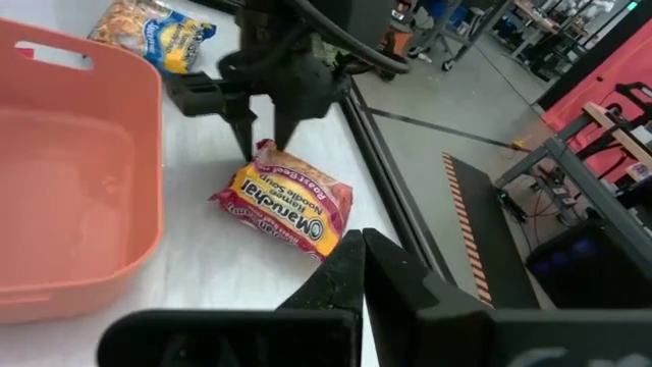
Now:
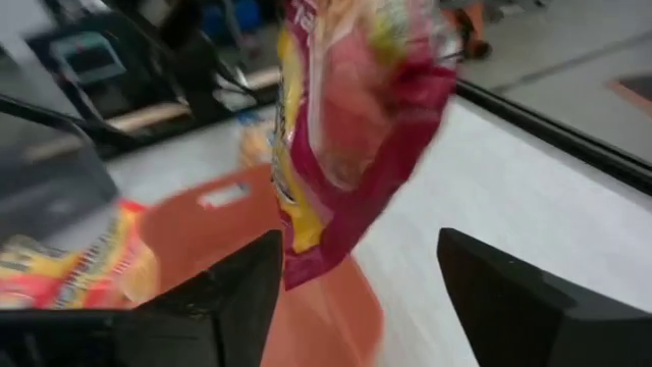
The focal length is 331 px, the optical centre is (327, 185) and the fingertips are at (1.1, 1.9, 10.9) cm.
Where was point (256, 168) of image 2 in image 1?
[111, 48]
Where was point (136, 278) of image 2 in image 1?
out of view
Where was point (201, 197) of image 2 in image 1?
[22, 39]
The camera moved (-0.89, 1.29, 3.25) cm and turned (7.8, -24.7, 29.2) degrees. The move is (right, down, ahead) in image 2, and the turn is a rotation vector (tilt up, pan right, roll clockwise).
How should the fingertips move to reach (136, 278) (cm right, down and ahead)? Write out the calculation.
Same point in image 1: out of view, so can't triangulate
Depth ≈ 28.0 cm
Right of the camera ≈ -16.4 cm
Down from the camera ≈ 8.0 cm
From the fingertips = (right, down, depth) − fingertips = (-16.4, 8.0, 28.0) − (1.1, 1.9, 10.9) = (-17.5, 6.1, 17.1) cm
Between the fingers? no
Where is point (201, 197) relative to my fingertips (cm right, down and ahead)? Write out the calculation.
Same point in image 1: (22, 39)
Lens distortion: small
Corrected for the turn = (22, 39) rotated by (-7.8, 24.7, -29.2) degrees = (207, 209)
Shift in y = 209 − 197 = 12 px
Pixels from centre = 209 − 185 = 24 px
Depth = (focal length × move down − pixels from centre × move ahead) / shift = (331 × 1.29 − 24 × 3.25) / 12 = (426.99 − 78) / 12 = 348.99 / 12 = 29.1 cm
Right of the camera = (x − centre x) × depth / focal length = (201 − 327) × 29.1 / 331 = -11.1 cm
Down from the camera = (y − centre y) × depth / focal length = (197 − 185) × 29.1 / 331 = 1.1 cm
From the fingertips = (right, down, depth) − fingertips = (-11.1, 1.1, 29.1) − (1.1, 1.9, 10.9) = (-12.2, -0.8, 18.2) cm
Between the fingers? no
